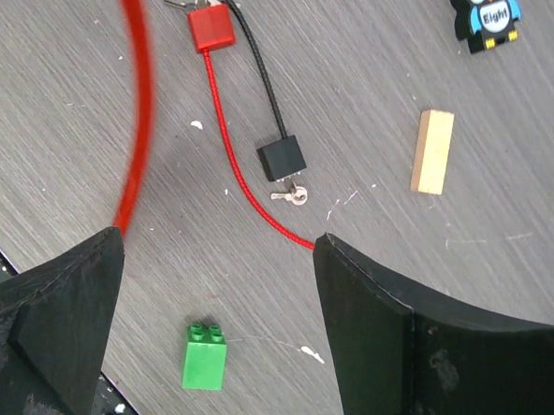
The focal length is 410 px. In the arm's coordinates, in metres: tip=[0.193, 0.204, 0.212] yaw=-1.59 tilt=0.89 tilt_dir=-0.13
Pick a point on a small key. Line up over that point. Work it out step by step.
Small key: pixel (297, 195)
Where the gripper would land: (188, 210)
Gap right in the picture ~ 0.096 m
Gap up in the picture ~ 0.013 m
Picture right, in the arm's axes = (cos(yaw), sin(yaw)) = (cos(-1.59), sin(-1.59)) = (-0.019, -1.000)
Picture up, in the arm's axes = (-sin(yaw), cos(yaw)) = (1.000, -0.019)
Move = gap right * picture right + gap up * picture up = 0.096 * (-0.019, -1.000) + 0.013 * (1.000, -0.019) = (0.011, -0.096) m
Goal = tip + move = (0.193, 0.204) + (0.011, -0.096) = (0.204, 0.108) m
Distance to move = sqrt(0.011**2 + (-0.096)**2) = 0.097 m
Lined up to begin with (within 0.02 m)? 0.097 >= 0.02, so no
